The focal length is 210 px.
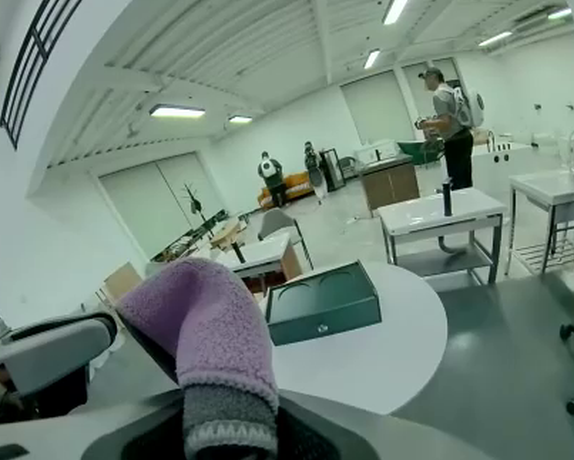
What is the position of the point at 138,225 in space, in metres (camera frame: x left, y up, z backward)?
(2.726, 0.201, -3.467)

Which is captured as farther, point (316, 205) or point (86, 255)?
point (316, 205)

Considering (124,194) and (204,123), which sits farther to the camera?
(204,123)

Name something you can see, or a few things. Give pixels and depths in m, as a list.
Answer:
- box (322,299): 0.456 m

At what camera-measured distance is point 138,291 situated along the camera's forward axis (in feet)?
0.30

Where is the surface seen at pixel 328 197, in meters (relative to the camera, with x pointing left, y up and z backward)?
(-0.990, 0.790, -5.393)

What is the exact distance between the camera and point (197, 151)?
19.253ft

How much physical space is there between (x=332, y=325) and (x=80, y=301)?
3278mm

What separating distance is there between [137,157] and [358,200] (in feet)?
14.80

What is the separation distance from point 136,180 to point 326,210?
12.928 feet

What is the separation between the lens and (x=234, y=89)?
3881 mm

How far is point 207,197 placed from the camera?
19.079 ft

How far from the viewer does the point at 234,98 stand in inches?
165.57

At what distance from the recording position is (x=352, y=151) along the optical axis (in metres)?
5.59

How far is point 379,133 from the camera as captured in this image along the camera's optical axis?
5.28 metres

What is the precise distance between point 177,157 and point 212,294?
6091 mm

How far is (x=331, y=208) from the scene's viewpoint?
4550 mm
